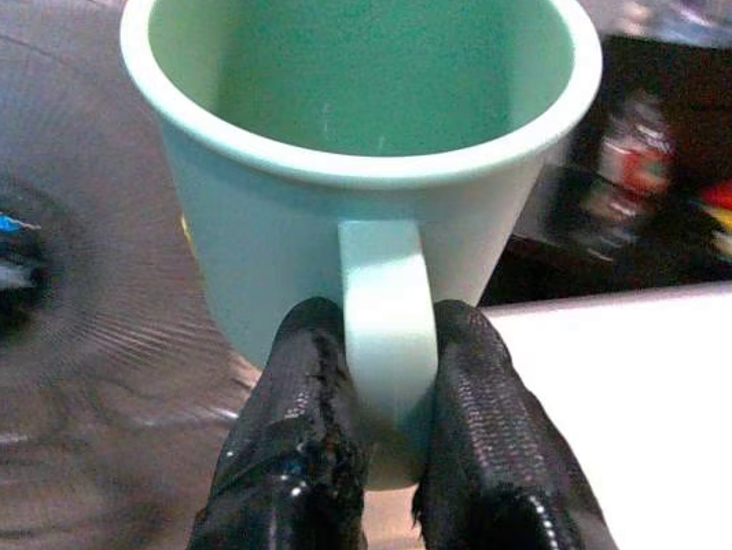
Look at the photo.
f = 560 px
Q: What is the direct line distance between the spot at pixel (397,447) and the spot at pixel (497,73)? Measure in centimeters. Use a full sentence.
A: The straight-line distance between the spot at pixel (397,447) and the spot at pixel (497,73) is 8.7 cm.
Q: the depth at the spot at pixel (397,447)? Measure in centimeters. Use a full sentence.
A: In this image, the depth of the spot at pixel (397,447) is roughly 7.8 cm.
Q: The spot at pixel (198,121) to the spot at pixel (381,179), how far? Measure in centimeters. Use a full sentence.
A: A straight line from the spot at pixel (198,121) to the spot at pixel (381,179) would be 2.8 cm long.
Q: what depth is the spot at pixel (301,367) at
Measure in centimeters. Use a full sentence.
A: In this image, the depth of the spot at pixel (301,367) is roughly 6.8 cm.
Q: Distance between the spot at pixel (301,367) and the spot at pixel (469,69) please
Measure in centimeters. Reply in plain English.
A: Straight-line distance, the spot at pixel (301,367) to the spot at pixel (469,69): 9.3 cm.
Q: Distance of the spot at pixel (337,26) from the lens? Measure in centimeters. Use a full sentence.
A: The camera is separated from the spot at pixel (337,26) by 13.4 cm.
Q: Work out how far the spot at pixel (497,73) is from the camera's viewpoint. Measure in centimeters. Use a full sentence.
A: Measured from the camera, the spot at pixel (497,73) is 12.5 cm away.
